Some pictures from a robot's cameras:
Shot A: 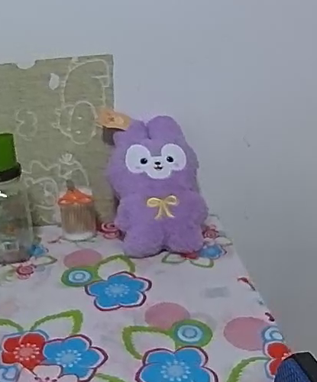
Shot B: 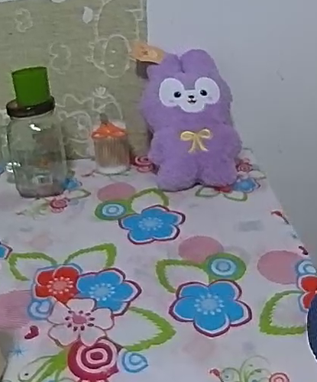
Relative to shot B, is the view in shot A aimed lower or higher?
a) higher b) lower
a
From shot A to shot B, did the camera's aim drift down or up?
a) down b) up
a
